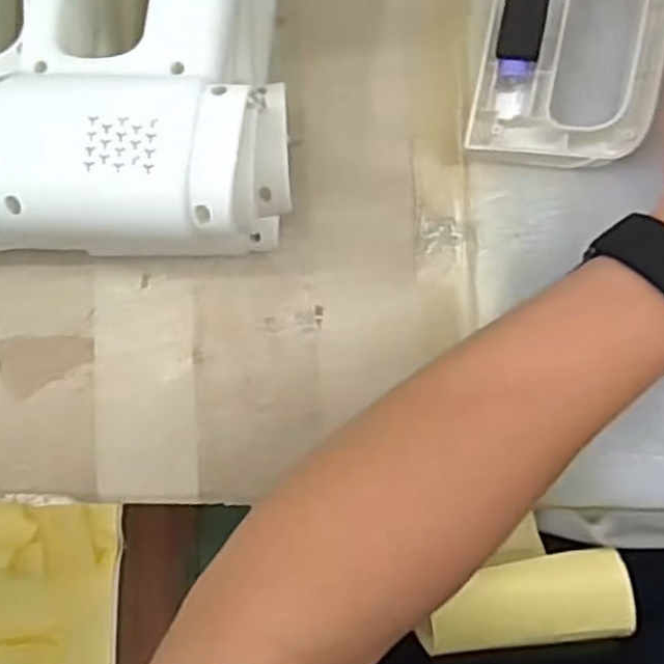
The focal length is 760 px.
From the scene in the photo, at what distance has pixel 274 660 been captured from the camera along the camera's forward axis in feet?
0.858

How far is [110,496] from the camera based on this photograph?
0.402 m

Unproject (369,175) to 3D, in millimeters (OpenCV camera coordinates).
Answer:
(18, -86, 402)

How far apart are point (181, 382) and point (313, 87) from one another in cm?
17.4

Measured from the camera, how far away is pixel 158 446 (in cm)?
40.4

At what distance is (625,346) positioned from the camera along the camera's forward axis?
29.5 centimetres

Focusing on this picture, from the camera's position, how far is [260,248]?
15.69 inches

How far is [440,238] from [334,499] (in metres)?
0.170

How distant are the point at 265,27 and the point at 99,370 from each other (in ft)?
0.669

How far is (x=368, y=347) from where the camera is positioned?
1.330 feet

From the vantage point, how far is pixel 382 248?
1.322 ft

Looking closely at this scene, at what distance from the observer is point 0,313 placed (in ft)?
1.319

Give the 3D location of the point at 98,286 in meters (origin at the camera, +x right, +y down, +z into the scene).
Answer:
(-0.128, -0.026, 0.398)

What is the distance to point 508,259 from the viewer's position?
1.304ft

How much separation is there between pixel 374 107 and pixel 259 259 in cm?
10.2

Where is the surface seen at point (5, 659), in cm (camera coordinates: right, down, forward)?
(-48.3, 47.2, 111.3)
